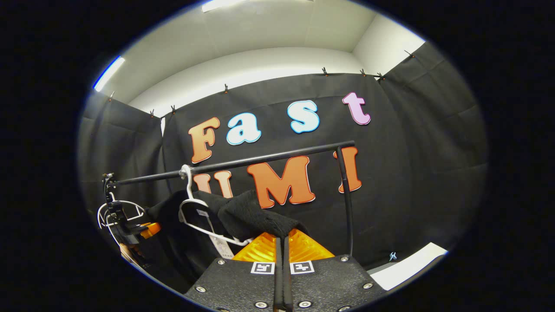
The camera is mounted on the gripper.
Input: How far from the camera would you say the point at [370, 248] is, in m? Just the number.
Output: 0.689
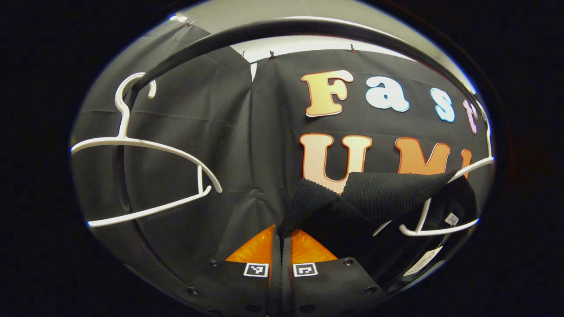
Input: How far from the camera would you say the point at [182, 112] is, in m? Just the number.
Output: 0.428
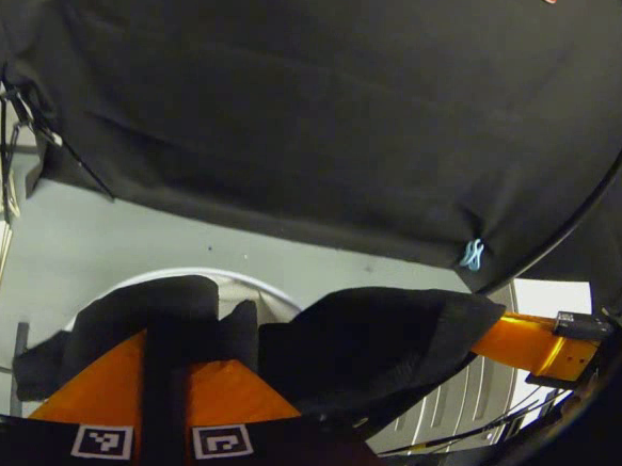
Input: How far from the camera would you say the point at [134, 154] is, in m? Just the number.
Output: 0.745
